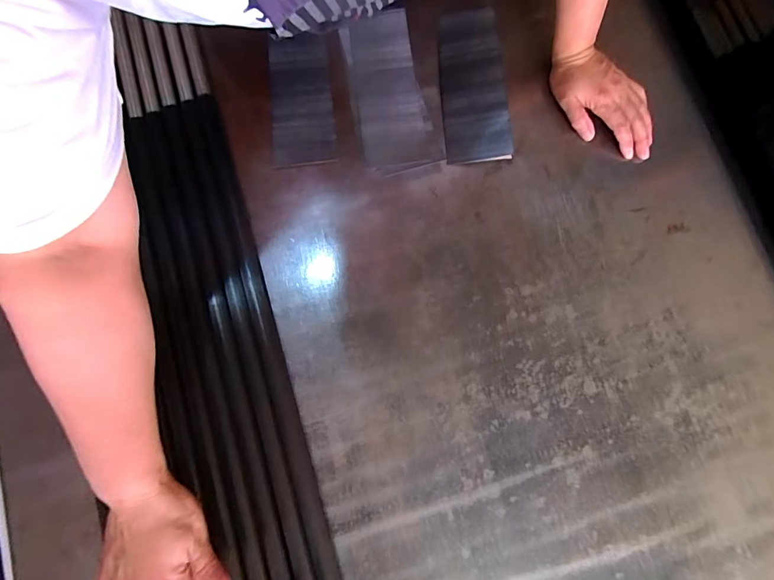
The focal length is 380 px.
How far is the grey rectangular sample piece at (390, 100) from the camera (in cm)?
48.0
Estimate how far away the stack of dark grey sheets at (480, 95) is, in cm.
48.3
